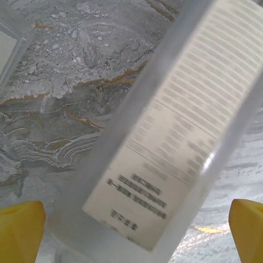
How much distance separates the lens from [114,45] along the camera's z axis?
15.0 centimetres

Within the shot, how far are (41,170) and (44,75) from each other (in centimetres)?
6.5

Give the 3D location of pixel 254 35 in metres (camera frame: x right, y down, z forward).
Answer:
(0.053, -0.041, 0.091)

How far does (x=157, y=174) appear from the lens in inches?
3.49

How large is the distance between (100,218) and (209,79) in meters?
0.07

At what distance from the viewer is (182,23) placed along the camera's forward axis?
0.307 feet

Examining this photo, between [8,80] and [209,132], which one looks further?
[8,80]

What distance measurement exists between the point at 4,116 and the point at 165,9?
0.444 ft

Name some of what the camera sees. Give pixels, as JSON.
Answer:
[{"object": "clear white-labelled bottle", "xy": [190, 120]}]

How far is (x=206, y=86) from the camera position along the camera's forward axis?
90 millimetres

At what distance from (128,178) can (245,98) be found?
0.06 meters

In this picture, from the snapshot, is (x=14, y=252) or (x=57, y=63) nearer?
(x=14, y=252)

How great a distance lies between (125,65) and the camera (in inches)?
5.88

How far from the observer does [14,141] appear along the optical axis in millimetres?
146

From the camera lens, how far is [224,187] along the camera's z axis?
0.468 feet

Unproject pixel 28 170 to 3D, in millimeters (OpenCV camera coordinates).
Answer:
(-69, 26, 144)

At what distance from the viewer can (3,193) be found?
0.469 ft
